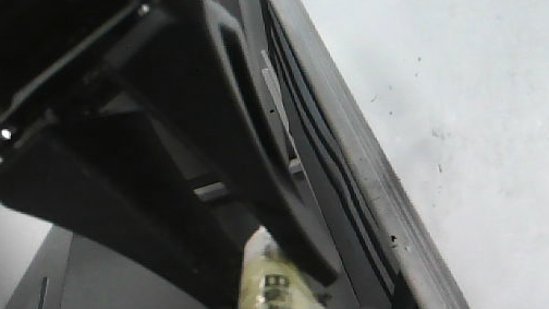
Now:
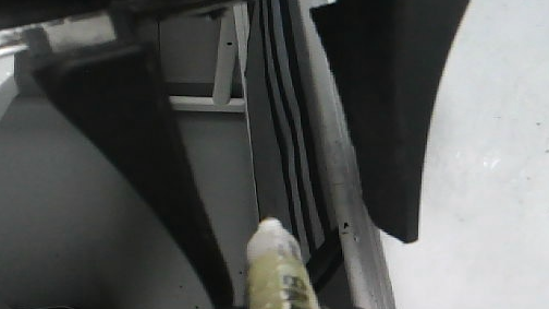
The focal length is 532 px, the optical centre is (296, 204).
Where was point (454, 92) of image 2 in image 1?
[459, 67]
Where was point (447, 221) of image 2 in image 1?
[493, 199]
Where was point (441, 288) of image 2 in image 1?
[510, 273]
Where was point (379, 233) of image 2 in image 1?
[429, 235]
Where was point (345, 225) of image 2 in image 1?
[393, 238]
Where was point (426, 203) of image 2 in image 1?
[466, 189]
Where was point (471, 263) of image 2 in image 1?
[532, 236]
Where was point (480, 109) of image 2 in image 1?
[491, 74]
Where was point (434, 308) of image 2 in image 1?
[509, 296]
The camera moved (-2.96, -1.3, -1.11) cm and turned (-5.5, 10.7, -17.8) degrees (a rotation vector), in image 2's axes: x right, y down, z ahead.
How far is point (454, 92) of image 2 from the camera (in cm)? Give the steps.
Match in image 1: (459, 67)
Lens distortion: small
Without the rotation = (459, 67) rotated by (5.5, -10.7, 17.8) degrees = (400, 60)
Shift in x = 400 - 454 = -54 px
Pixels from centre = 400 - 296 = 104 px
Depth = (focal length · move right - pixels from centre · move ahead) / shift = (532 · (-2.96) - 104 · (-1.11)) / (-54) = (-1574.72 - (-115.44)) / (-54) = -1459.28 / (-54) = 27.0 cm
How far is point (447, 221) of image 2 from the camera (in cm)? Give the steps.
Match in image 1: (493, 199)
Lens distortion: small
Without the rotation = (493, 199) rotated by (5.5, -10.7, 17.8) degrees = (388, 193)
Shift in x = 388 - 447 = -59 px
Pixels from centre = 388 - 296 = 92 px
Depth = (focal length · move right - pixels from centre · move ahead) / shift = (532 · (-2.96) - 92 · (-1.11)) / (-59) = (-1574.72 - (-102.12)) / (-59) = -1472.6 / (-59) = 25.0 cm
